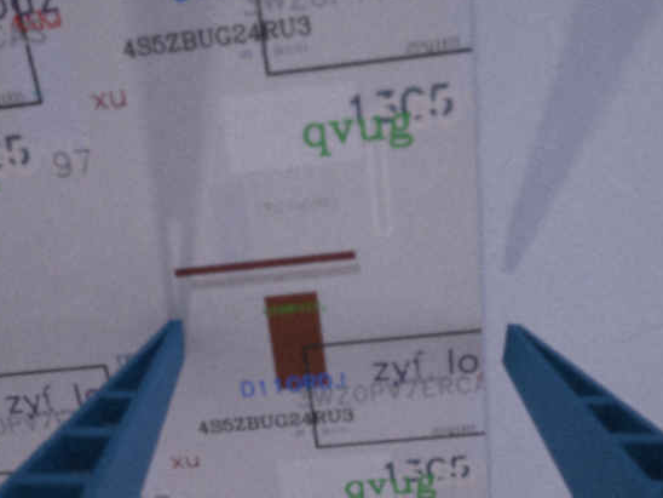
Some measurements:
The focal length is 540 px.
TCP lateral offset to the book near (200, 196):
3.1 cm left.
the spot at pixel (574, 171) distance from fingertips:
6.7 cm.
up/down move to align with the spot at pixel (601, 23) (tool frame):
6.9 cm up.
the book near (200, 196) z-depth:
11.3 cm.
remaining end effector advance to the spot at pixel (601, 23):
1.6 cm.
